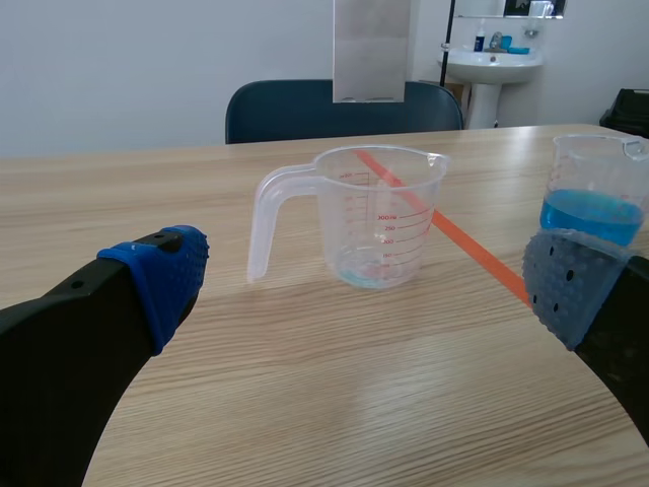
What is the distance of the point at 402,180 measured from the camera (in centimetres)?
31.6

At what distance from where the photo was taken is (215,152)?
23.37 inches

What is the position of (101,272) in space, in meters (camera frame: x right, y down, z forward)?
(-0.045, 0.004, 0.078)

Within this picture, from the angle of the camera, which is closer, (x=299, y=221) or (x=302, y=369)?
(x=302, y=369)

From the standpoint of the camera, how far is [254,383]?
222 mm

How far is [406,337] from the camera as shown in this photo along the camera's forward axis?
0.26 m

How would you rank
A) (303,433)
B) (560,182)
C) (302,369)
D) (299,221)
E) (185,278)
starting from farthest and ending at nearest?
(299,221)
(560,182)
(302,369)
(303,433)
(185,278)

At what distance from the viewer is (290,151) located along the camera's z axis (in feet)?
1.96

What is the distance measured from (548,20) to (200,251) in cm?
287.0

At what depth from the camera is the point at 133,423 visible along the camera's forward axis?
0.20m

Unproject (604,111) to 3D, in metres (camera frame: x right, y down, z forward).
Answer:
(1.761, -0.889, 2.509)

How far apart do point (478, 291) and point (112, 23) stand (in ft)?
3.04

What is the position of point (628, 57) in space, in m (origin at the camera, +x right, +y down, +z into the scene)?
(1.791, -1.155, 2.357)

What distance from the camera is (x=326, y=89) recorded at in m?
0.73

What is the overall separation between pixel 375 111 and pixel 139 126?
56.5cm

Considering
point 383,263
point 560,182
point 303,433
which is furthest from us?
point 560,182

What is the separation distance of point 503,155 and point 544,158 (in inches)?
2.35

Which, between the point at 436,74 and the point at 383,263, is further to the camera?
the point at 436,74

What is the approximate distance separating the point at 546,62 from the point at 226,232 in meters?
2.70

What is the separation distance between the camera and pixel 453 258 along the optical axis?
1.121 ft

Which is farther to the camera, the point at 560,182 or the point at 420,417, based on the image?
the point at 560,182

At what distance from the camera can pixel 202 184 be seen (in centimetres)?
48.2

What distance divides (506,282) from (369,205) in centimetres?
14.0
